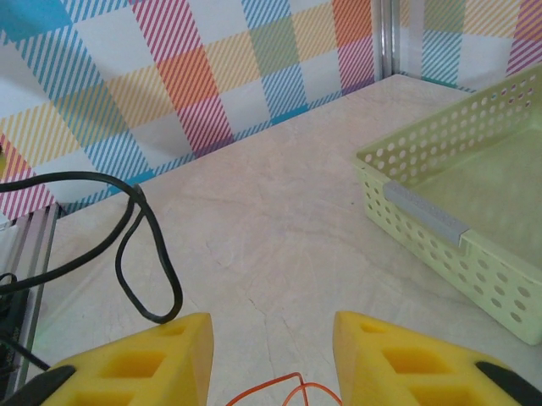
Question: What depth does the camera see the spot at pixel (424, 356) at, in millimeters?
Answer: 69 millimetres from the camera.

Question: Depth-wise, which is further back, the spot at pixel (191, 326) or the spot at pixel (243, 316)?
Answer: Probably the spot at pixel (243, 316).

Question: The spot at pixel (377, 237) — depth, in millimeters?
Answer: 353 millimetres.

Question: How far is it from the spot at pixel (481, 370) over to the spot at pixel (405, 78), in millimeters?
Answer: About 701 millimetres.

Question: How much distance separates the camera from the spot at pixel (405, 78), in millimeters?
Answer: The spot at pixel (405, 78) sits about 657 millimetres away.

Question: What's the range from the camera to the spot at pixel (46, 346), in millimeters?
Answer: Somewhere near 346 millimetres.

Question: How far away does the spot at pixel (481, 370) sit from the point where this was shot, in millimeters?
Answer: I'd say 59 millimetres.

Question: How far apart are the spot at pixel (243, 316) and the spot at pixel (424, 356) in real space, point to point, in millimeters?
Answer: approx 264 millimetres

